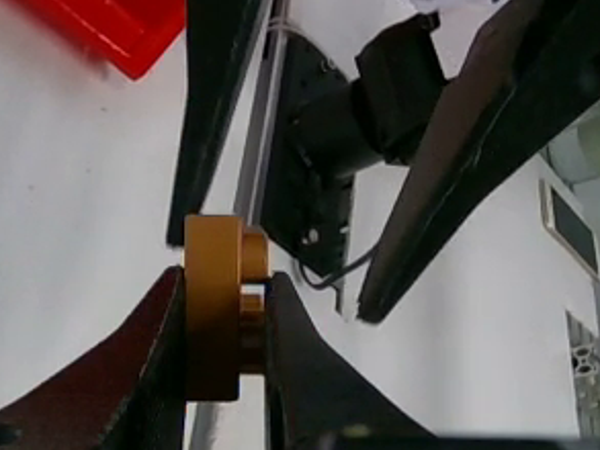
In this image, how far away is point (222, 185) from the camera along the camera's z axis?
20.82 inches

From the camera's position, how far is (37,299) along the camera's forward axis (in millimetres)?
388

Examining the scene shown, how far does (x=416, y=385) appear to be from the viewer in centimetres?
64.6

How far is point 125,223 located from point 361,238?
245mm

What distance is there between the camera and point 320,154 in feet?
1.898

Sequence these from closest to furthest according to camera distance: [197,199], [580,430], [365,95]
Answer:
[197,199], [365,95], [580,430]

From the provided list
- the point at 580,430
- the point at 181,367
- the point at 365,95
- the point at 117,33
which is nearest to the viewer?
the point at 181,367

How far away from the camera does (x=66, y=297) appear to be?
402 millimetres

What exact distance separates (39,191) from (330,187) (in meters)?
0.250

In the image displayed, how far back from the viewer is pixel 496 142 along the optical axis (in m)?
0.151

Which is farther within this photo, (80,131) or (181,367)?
(80,131)

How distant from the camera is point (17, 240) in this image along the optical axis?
39.0cm

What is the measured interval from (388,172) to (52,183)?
368 mm

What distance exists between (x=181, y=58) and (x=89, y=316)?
8.11 inches

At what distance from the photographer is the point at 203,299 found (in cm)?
13.4

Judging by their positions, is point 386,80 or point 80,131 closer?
point 80,131

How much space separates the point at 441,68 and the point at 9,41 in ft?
0.844

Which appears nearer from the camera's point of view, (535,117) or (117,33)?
(535,117)

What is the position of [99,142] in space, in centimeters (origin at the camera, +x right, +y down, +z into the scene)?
(-11.5, -4.8, 45.3)

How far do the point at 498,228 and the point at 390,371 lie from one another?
0.999ft

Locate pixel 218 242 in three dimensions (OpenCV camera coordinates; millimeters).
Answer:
(-14, 3, 135)

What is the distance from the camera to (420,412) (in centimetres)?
63.6

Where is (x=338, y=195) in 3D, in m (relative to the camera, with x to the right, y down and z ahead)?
(0.029, -0.023, 0.611)
